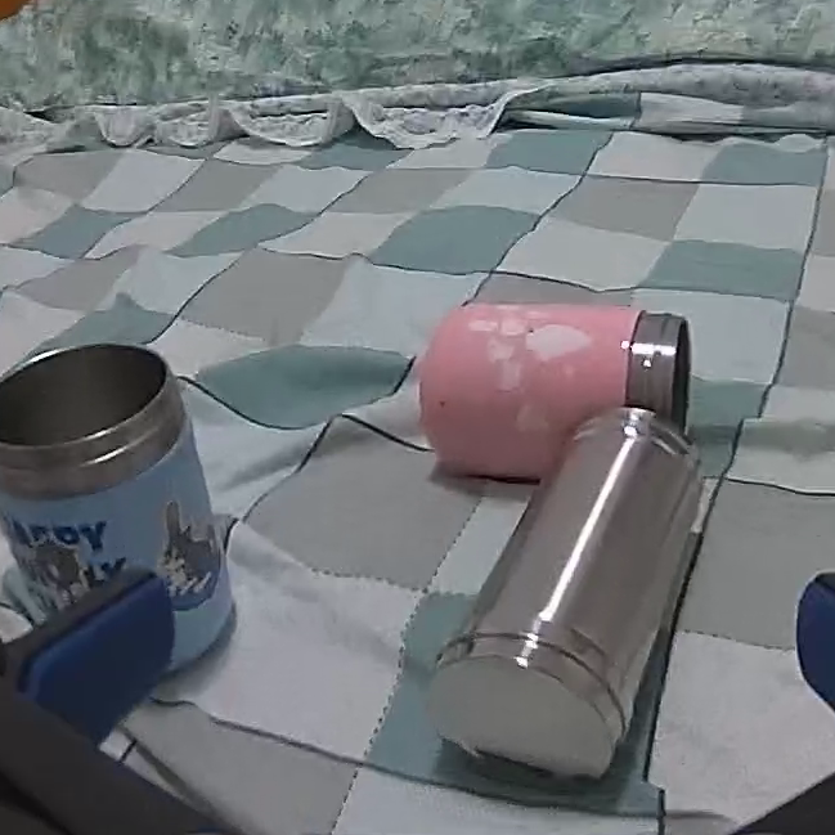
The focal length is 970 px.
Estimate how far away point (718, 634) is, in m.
0.338
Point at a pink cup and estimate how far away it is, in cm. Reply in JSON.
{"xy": [511, 375], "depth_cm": 40.6}
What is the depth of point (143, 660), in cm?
11.6
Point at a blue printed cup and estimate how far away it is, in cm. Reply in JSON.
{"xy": [89, 461], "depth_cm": 28.8}
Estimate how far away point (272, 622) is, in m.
0.362
